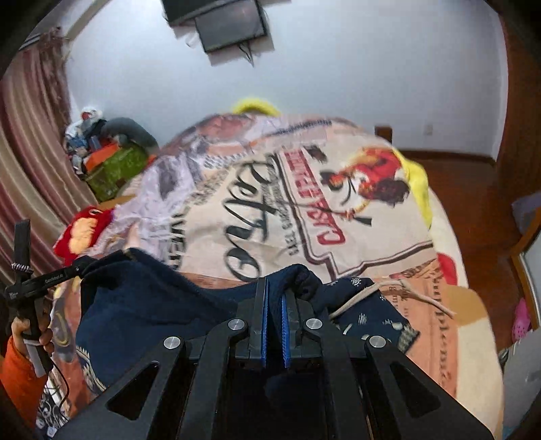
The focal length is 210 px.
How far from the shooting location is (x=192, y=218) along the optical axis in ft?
1.066

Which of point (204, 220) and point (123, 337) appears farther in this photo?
point (204, 220)

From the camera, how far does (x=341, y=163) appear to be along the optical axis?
1.200 feet

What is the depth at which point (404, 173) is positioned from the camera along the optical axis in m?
0.307

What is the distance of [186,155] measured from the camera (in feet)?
1.862

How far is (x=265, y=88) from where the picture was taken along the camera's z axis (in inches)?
43.86

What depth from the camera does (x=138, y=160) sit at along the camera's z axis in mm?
1405

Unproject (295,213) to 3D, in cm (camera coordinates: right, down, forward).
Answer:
(3.2, -2.1, 28.9)

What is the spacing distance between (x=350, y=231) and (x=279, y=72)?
1.227 meters

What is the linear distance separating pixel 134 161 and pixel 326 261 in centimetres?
173.6

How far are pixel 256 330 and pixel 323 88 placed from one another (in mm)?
1391

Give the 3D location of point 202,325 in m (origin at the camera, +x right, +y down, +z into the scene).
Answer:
(-0.065, 0.089, 0.168)

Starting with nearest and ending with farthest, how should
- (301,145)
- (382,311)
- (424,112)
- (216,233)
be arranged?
(382,311) < (216,233) < (301,145) < (424,112)

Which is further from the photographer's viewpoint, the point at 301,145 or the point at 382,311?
the point at 301,145

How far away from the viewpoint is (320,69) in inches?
38.40

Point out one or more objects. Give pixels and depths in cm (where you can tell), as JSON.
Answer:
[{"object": "green box", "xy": [112, 169], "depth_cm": 114.5}, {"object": "striped curtain", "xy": [30, 152]}, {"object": "pale drawstring", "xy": [386, 284], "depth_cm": 17.2}, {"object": "orange sleeve", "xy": [17, 372]}]

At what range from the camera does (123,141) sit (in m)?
1.205

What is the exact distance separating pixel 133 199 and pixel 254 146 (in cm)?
40.2
